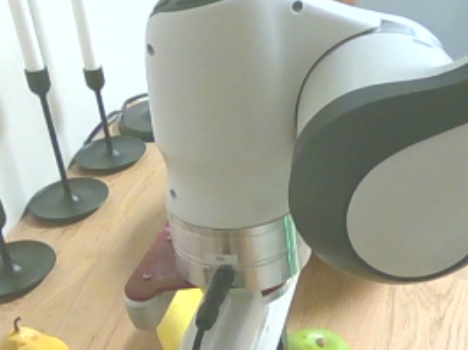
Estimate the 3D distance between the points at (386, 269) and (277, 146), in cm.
10.5
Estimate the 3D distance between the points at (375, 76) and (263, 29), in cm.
6.8
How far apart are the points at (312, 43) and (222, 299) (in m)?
0.150
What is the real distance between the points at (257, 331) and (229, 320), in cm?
4.3
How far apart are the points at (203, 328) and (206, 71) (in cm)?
13.5
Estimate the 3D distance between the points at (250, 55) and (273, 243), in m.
0.114
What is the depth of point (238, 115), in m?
0.362
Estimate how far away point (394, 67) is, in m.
0.322
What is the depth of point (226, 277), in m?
0.406
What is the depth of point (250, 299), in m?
0.414
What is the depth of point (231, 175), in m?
0.380
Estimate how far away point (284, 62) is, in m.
0.366
